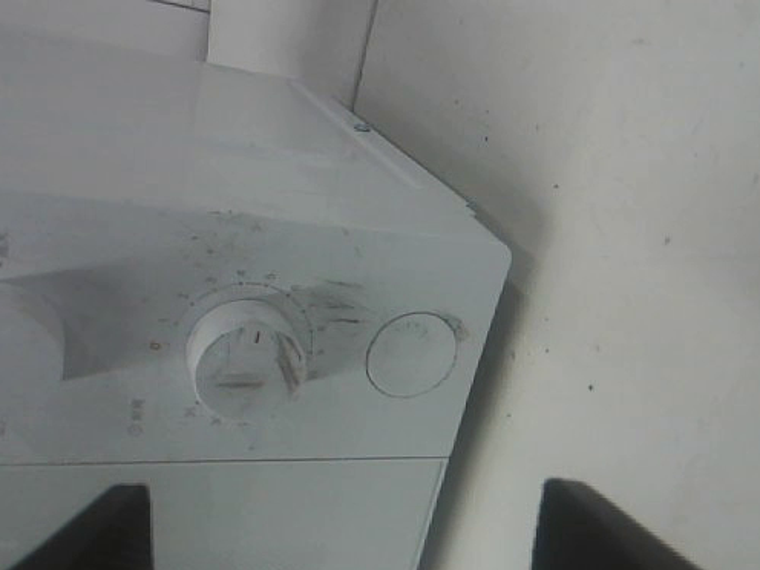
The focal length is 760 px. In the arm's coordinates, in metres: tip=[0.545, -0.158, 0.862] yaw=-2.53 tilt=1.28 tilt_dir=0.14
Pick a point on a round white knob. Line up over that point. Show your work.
Round white knob: at (244, 353)
Spot straight below the gripper: right of the picture
Offset right in the picture ~ -0.118 m
Offset up in the picture ~ 0.036 m
Picture right, in the arm's axes = (cos(yaw), sin(yaw)) = (cos(-2.53), sin(-2.53)) = (-0.819, -0.574)
Picture up, in the arm's axes = (-sin(yaw), cos(yaw)) = (0.574, -0.819)
Move = offset right * picture right + offset up * picture up = -0.118 * (-0.819, -0.574) + 0.036 * (0.574, -0.819) = (0.117, 0.038) m
Target = tip + move = (0.545, -0.158) + (0.117, 0.038) = (0.662, -0.120) m
Length of the move = sqrt(0.117**2 + 0.038**2) = 0.123 m
Lined up already (within 0.02 m)? 0.123 >= 0.02, so no
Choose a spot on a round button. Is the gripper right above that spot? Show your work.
Round button: at (411, 356)
Spot straight below the gripper: right of the picture
Offset right in the picture ~ -0.134 m
Offset up in the picture ~ 0.038 m
Picture right, in the arm's axes = (cos(yaw), sin(yaw)) = (cos(-2.53), sin(-2.53)) = (-0.819, -0.574)
Picture up, in the arm's axes = (-sin(yaw), cos(yaw)) = (0.574, -0.819)
Move = offset right * picture right + offset up * picture up = -0.134 * (-0.819, -0.574) + 0.038 * (0.574, -0.819) = (0.132, 0.046) m
Target = tip + move = (0.545, -0.158) + (0.132, 0.046) = (0.677, -0.112) m
Length of the move = sqrt(0.132**2 + 0.046**2) = 0.140 m
Lined up (within 0.02 m)? 0.140 >= 0.02, so no
